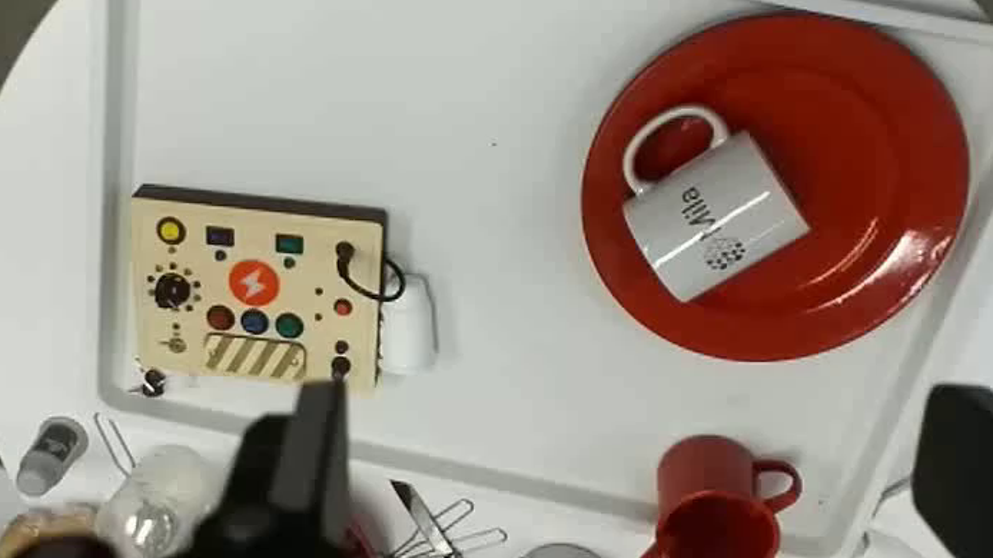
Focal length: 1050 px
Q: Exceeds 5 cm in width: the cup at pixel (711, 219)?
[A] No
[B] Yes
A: [B] Yes
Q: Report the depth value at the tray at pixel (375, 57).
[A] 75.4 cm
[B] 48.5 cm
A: [A] 75.4 cm
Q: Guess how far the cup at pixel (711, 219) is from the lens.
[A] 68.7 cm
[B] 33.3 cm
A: [A] 68.7 cm
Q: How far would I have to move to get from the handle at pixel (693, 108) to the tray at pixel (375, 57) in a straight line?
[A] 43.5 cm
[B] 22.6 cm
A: [B] 22.6 cm
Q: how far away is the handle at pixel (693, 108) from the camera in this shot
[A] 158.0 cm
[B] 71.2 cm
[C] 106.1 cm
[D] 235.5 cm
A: [B] 71.2 cm
